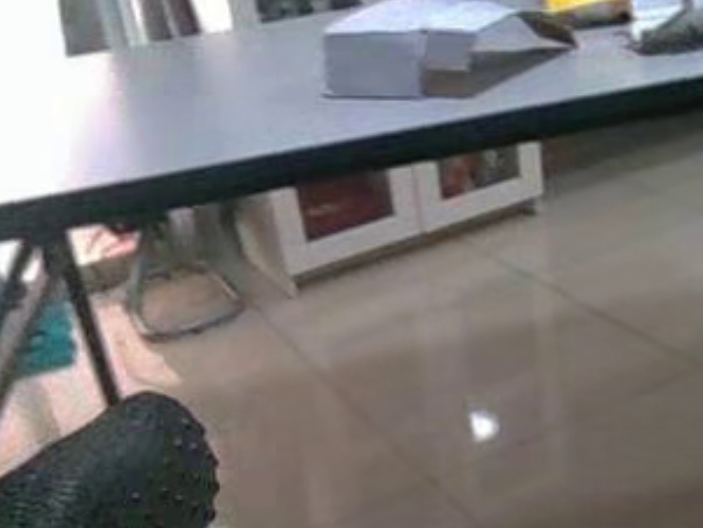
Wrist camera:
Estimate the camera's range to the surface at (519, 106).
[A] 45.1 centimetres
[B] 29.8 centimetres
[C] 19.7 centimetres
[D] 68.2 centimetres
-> D
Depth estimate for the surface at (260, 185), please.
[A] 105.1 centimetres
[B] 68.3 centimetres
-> B
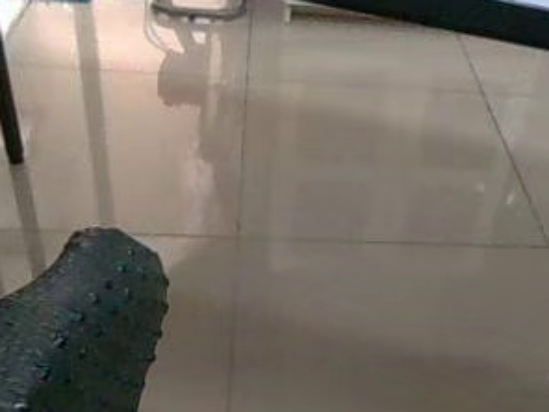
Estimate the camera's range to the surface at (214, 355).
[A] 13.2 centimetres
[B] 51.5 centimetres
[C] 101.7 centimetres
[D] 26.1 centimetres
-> C
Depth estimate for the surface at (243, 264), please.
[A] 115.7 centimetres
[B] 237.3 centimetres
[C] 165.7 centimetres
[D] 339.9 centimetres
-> A
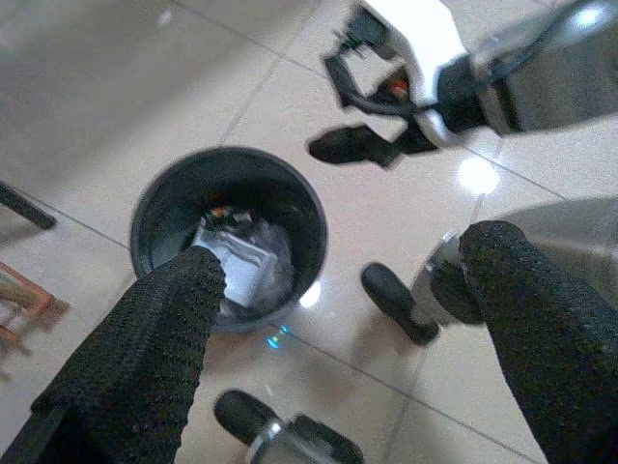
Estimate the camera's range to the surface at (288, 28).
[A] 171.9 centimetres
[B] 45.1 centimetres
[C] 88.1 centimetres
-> C
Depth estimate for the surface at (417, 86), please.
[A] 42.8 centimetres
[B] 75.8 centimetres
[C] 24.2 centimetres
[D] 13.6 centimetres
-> C
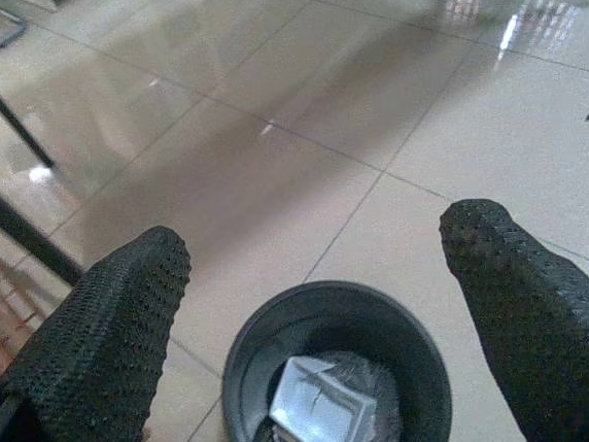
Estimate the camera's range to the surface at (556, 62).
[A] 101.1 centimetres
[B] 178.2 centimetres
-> A
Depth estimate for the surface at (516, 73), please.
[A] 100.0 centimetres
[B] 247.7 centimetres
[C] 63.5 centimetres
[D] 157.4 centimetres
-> A
